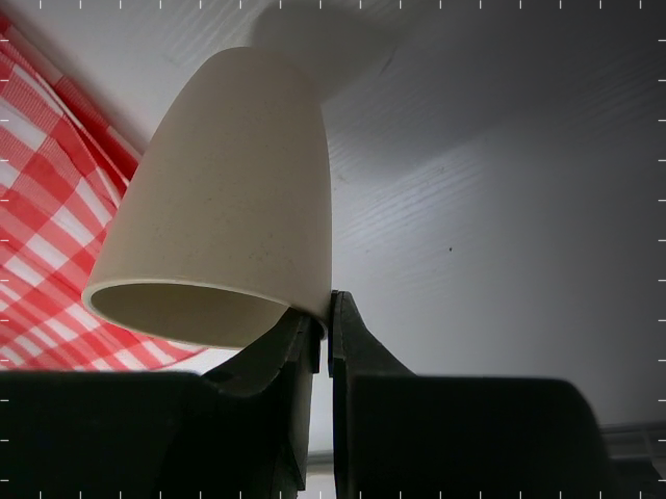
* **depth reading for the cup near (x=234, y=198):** 115 millimeters
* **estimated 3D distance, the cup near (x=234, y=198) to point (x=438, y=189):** 129 millimeters
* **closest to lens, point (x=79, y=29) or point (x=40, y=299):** point (x=79, y=29)
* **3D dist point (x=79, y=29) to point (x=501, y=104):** 208 millimeters
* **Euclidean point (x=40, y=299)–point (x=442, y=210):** 392 millimeters
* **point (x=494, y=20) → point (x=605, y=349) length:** 219 millimeters
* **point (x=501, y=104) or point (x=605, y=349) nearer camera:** point (x=501, y=104)
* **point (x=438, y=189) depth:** 214 millimeters
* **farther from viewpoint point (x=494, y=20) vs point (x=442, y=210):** point (x=442, y=210)
